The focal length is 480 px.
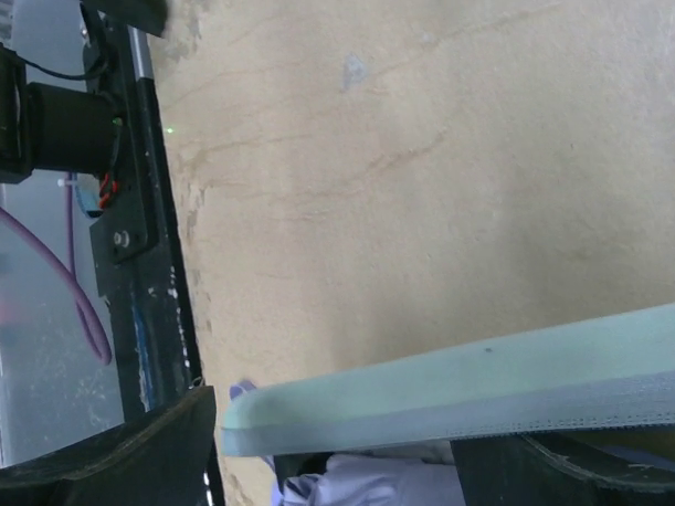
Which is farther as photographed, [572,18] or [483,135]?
[483,135]

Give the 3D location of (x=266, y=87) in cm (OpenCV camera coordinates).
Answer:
(-4.1, -9.5, 27.6)

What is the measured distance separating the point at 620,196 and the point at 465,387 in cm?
9.2

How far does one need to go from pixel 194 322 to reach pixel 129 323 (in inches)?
3.47

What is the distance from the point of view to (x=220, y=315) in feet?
1.026

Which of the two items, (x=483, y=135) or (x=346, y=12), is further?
(x=346, y=12)

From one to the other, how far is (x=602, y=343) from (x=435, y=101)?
13.2cm

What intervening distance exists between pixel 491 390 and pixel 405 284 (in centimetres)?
10.9

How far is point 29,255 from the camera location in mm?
575

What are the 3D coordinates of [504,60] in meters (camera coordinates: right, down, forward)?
(0.063, -0.072, 0.181)

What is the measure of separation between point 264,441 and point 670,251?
137 millimetres

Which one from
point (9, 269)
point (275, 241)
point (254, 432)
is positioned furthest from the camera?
point (9, 269)

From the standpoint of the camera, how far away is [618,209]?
0.156 meters

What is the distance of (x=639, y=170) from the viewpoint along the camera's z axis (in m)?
0.152

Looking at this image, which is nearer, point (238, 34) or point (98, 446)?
point (98, 446)

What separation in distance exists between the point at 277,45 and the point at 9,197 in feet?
1.785

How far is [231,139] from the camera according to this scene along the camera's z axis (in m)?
0.300

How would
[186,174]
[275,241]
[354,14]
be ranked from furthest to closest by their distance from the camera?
[186,174], [275,241], [354,14]

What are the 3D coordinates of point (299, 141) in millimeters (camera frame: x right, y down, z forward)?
(-20, -59, 257)

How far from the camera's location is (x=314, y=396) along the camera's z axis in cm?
13.5

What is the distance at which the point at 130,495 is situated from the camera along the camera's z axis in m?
0.087

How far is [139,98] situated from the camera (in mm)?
376

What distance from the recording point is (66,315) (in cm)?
49.1
